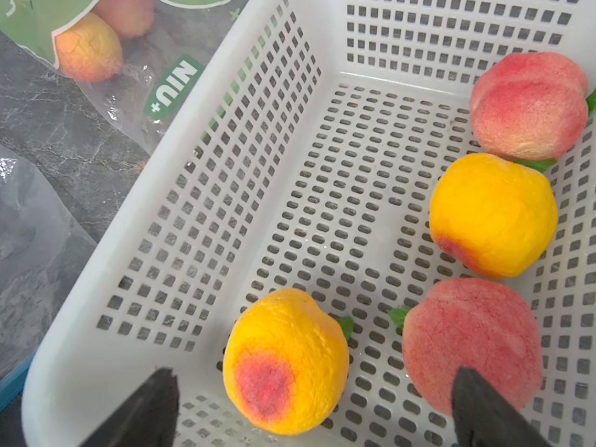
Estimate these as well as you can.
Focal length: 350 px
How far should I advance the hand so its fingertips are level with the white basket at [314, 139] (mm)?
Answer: Along the tool axis, the white basket at [314, 139] sits beyond the tool tip by 248 mm.
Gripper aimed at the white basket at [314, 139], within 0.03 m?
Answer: Yes.
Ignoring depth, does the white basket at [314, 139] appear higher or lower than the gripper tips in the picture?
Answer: The white basket at [314, 139] is higher in the picture.
